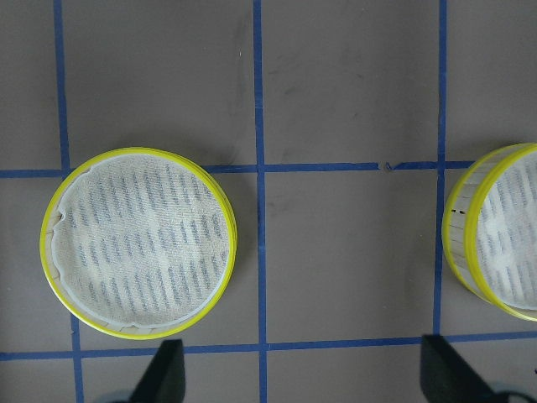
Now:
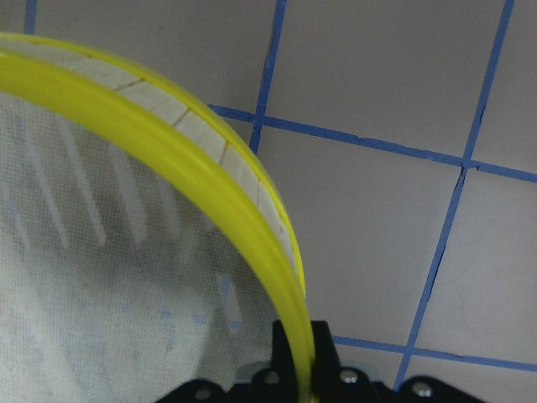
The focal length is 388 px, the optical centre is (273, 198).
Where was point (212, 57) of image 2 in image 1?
[398, 126]
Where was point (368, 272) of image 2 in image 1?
out of view
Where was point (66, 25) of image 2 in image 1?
[287, 128]
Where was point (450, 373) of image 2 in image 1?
out of view
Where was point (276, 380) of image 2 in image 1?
on the gripper
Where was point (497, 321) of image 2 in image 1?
out of view
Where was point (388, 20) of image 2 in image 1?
[525, 67]
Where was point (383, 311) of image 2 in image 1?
out of view
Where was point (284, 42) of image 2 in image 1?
[450, 102]
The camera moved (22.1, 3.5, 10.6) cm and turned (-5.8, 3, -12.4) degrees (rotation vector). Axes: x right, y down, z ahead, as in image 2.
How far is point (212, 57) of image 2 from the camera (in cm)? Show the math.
Same point in image 1: (398, 126)
Lens distortion: small
Without the rotation = (398, 126) rotated by (5.8, -3, 12.4) degrees = (395, 113)
Shift in x = 395 - 212 = 183 px
Pixels from centre = 395 - 273 = 122 px
Depth = (focal length · move right - pixels from centre · move ahead) / shift = (388 · 22.1 - 122 · 10.6) / 183 = (8574.8 - 1293.2) / 183 = 7281.6 / 183 = 39.8 cm
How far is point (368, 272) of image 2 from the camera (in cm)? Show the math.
Same point in image 1: out of view, so can't triangulate
Depth by eye ≈ 45.6 cm
